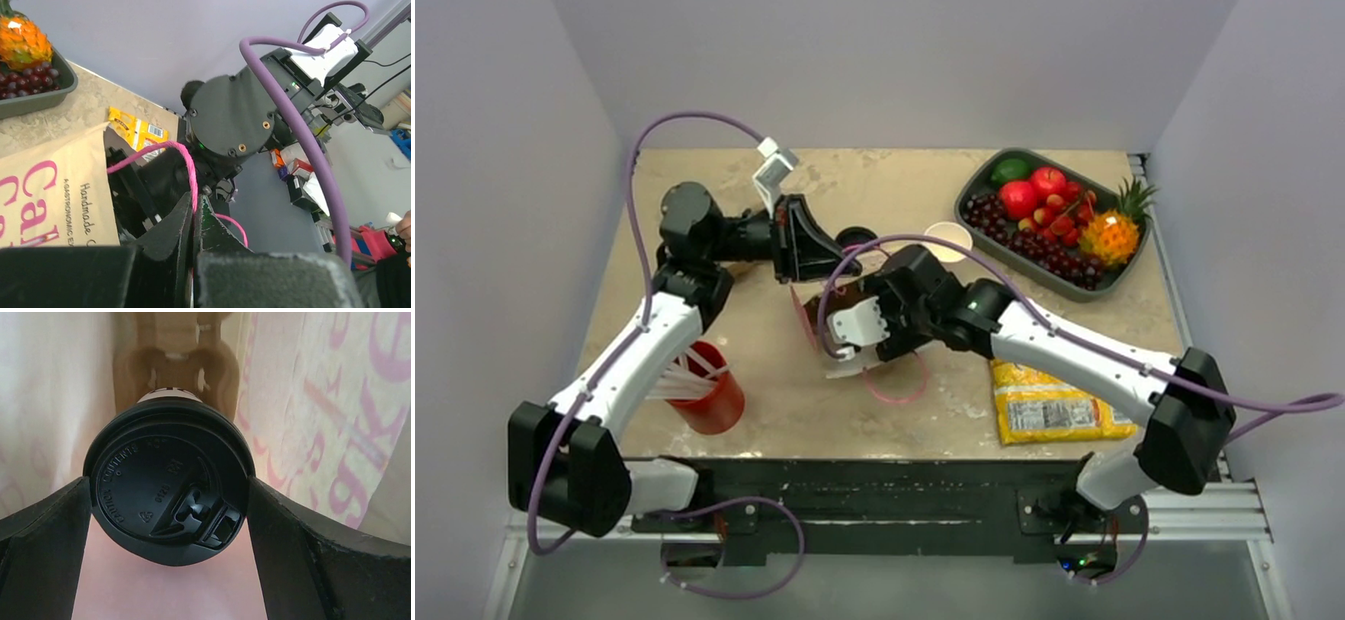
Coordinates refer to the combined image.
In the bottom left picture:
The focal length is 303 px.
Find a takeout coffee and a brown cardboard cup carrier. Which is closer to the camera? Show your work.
Takeout coffee: pixel (169, 480), depth ≈ 14.4 cm
Brown cardboard cup carrier: pixel (177, 358), depth ≈ 23.7 cm
Comparison: 14.4 < 23.7
Answer: takeout coffee
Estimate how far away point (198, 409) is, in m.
0.136
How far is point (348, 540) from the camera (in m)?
0.071
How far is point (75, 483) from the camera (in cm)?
13.0
